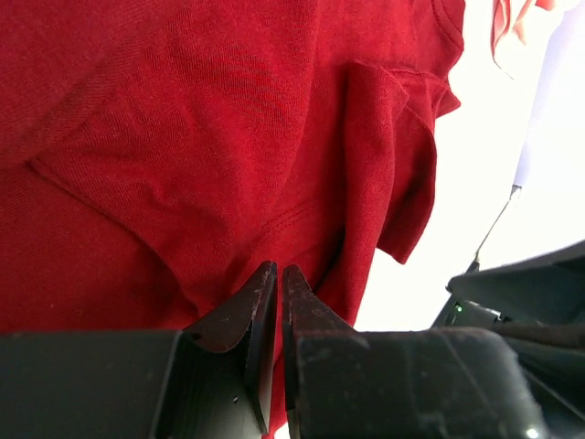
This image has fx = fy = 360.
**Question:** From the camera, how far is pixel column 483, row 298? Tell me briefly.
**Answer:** Depth: 24 centimetres.

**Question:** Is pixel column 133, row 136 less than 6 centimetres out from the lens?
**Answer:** no

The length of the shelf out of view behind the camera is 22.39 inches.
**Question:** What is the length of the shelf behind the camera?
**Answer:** The shelf behind the camera is 22.39 inches long.

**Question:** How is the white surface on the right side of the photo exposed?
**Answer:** It is very bright and looks overexposed, with little detail visible.

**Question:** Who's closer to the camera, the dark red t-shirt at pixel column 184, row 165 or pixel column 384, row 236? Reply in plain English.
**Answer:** The dark red t-shirt at pixel column 184, row 165, it seems.

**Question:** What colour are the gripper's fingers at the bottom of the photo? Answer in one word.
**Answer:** Black

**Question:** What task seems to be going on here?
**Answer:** The gripper seems to be handling a piece of clothing, perhaps to fold or straighten it.

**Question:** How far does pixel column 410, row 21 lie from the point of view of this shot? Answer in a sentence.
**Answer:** The depth is 19 centimetres.

